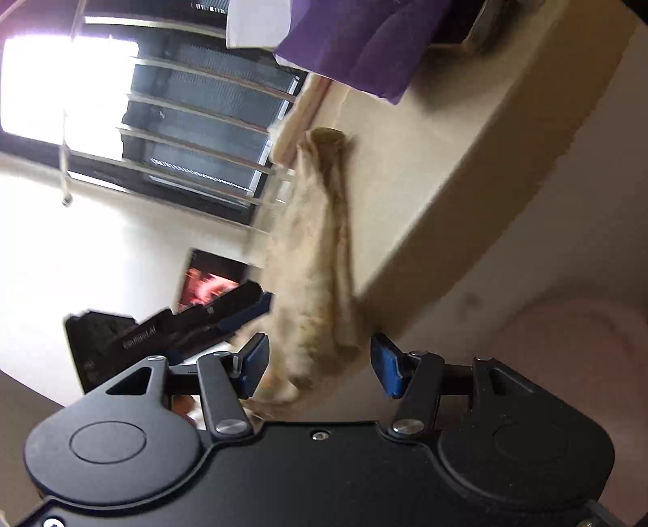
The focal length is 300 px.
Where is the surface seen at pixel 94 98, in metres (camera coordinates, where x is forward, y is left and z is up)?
(0.717, 0.794, 0.599)

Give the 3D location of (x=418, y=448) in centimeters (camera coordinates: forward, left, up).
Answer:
(4.9, -1.9, -3.5)

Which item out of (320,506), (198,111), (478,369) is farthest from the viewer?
(198,111)

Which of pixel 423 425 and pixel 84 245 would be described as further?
pixel 84 245

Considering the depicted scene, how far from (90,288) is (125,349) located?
0.884 meters

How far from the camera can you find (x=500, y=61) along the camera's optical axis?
2.72 inches

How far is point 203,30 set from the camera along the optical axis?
0.615 meters

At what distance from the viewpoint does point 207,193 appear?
3.638 feet

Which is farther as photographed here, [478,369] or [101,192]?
[101,192]

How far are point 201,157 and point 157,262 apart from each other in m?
0.418

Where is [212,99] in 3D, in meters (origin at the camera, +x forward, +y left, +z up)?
(0.829, 0.350, 0.545)

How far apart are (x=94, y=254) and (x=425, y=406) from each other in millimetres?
1204

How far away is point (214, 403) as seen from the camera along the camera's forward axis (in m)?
0.064

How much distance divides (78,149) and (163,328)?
3.831ft

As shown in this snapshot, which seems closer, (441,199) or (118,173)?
(441,199)

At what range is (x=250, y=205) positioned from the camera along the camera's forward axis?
1.138m

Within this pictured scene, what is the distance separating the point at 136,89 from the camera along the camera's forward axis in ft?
2.461

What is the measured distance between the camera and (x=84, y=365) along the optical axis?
8.32 inches

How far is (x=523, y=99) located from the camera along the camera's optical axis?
0.218 feet

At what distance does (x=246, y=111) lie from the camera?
867mm

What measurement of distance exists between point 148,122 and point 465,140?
1.106m

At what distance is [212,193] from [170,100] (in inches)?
16.34

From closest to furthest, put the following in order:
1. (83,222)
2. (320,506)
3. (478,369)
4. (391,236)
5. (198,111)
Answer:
1. (320,506)
2. (478,369)
3. (391,236)
4. (198,111)
5. (83,222)
